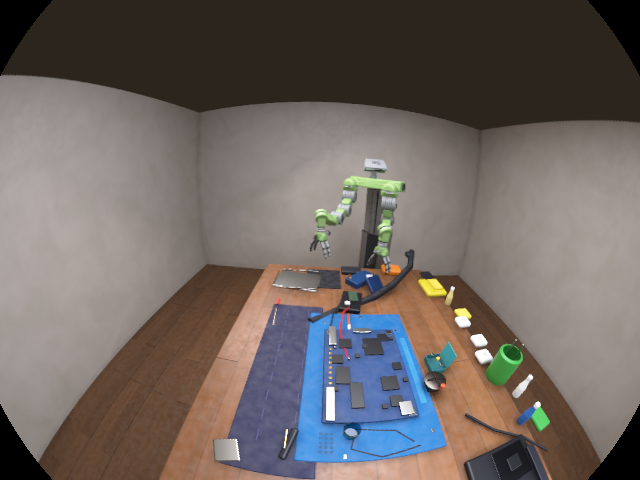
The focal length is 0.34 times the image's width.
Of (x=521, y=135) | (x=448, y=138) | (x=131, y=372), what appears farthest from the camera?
(x=448, y=138)

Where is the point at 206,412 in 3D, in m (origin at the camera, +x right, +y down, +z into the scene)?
(-0.419, 0.637, 0.542)

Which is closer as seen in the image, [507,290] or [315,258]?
[507,290]

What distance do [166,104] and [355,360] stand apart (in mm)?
3144

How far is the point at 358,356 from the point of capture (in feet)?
2.782

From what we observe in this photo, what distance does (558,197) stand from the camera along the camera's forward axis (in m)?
1.211

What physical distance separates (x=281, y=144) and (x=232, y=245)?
67.32 inches

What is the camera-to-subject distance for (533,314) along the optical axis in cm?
147.8

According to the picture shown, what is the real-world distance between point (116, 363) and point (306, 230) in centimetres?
293.0

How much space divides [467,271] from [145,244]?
4570 mm

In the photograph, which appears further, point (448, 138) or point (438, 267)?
point (438, 267)

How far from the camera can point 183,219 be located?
2635mm

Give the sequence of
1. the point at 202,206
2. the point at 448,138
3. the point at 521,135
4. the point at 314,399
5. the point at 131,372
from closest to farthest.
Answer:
1. the point at 314,399
2. the point at 131,372
3. the point at 521,135
4. the point at 448,138
5. the point at 202,206

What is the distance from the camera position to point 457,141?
2.567 metres

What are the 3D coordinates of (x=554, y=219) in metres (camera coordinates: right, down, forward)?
(2.444, -0.214, 1.290)

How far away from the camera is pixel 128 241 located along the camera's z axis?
161.2 centimetres

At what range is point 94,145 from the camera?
0.996m

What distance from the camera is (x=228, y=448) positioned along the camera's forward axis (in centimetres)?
41.8

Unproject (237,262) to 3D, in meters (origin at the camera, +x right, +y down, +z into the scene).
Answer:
(-1.338, 0.365, 3.329)

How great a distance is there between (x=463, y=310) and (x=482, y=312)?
174.0 cm

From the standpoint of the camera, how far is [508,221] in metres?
2.069

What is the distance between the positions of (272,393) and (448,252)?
3.397 m

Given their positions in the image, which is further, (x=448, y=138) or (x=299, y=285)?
(x=448, y=138)
